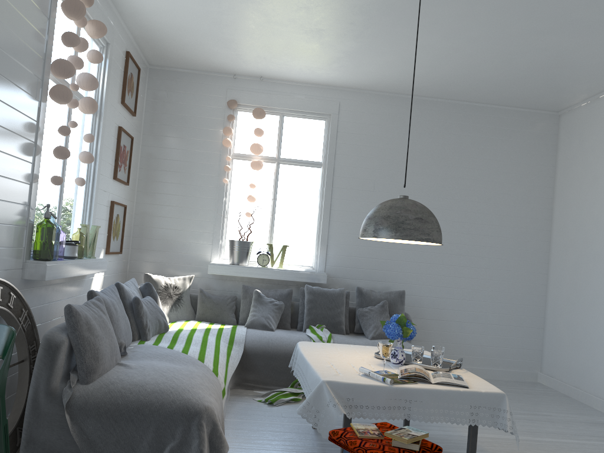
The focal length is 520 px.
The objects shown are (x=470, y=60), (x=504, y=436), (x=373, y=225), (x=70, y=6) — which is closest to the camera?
(x=373, y=225)

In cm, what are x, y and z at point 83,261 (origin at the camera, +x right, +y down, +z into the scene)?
(-186, 21, 446)

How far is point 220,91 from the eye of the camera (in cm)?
681

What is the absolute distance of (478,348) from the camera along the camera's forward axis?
7013 millimetres

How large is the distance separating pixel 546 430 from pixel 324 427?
290 centimetres

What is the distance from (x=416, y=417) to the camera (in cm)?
304

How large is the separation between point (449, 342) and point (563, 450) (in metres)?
2.65

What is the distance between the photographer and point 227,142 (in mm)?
6676

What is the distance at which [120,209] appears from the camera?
235 inches

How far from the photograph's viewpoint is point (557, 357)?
6.71 meters

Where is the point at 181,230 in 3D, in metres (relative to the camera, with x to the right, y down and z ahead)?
(-1.54, -0.07, 6.72)

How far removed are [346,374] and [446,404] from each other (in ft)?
2.04

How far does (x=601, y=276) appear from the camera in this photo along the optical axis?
6.00 m

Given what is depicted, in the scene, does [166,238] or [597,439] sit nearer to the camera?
[597,439]

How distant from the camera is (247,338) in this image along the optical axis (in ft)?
18.2

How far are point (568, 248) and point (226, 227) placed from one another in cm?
440

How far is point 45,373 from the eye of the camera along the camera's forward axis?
312 cm

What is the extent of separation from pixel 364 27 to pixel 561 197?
3730 mm

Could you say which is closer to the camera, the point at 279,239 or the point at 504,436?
the point at 504,436

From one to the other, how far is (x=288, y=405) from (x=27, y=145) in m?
3.14

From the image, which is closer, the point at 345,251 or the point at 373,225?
the point at 373,225

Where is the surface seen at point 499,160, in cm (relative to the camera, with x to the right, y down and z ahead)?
(268, -102, 711)

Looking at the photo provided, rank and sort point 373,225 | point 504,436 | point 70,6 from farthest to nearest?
point 504,436
point 70,6
point 373,225
